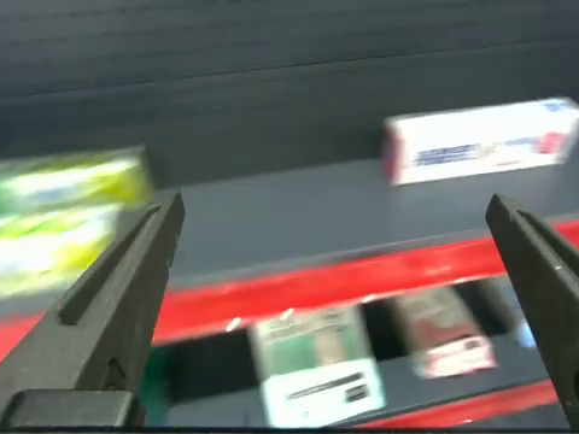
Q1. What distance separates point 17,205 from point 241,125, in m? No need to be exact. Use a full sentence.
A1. distance from point 17,205 to point 241,125 is roughly 0.27 meters

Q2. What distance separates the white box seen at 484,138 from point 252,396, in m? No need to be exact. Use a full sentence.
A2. distance from the white box seen at 484,138 to point 252,396 is roughly 0.54 meters

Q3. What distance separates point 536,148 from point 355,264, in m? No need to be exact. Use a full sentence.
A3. distance from point 536,148 to point 355,264 is roughly 0.23 meters

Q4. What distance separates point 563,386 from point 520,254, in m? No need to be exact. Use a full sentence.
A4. distance from point 563,386 to point 520,254 is roughly 0.03 meters

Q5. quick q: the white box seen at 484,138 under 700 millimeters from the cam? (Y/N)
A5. Y

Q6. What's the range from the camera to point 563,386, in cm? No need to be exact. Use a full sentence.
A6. In camera coordinates, point 563,386 has a depth of 9 centimeters.

